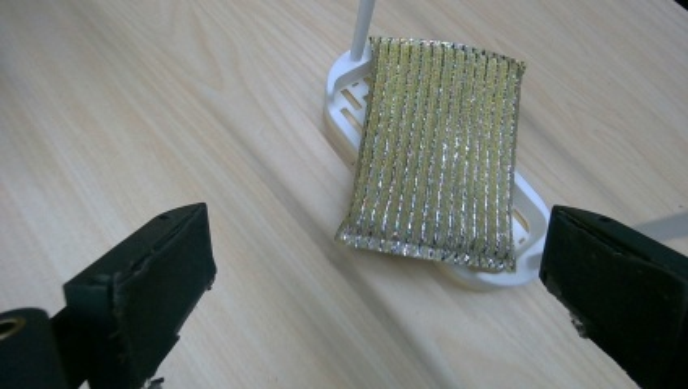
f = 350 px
**Please estimate how far the surface at <581, 33> lies from the rack at <344, 98>. Use inches.**
8.4 inches

**How far does the rack at <344, 98> lie from the point of view of this shot, in inches?**
8.9 inches

**Please determine whether the surface at <138, 336> is closer to the camera than the surface at <505, 166>. Reply YES or NO.**
YES

**How far is the surface at <657, 62> from me, looking through this camera, in inches?**
11.1 inches

**the camera and the surface at <339, 89> more than 20 inches apart? Reply YES or NO.**
NO

**Let me check the distance from the surface at <278, 127> to the surface at <138, 336>. Use inches.**
7.0 inches

**Find out if the surface at <581, 33> is farther than 7 inches from the camera
Reply YES or NO.**
YES

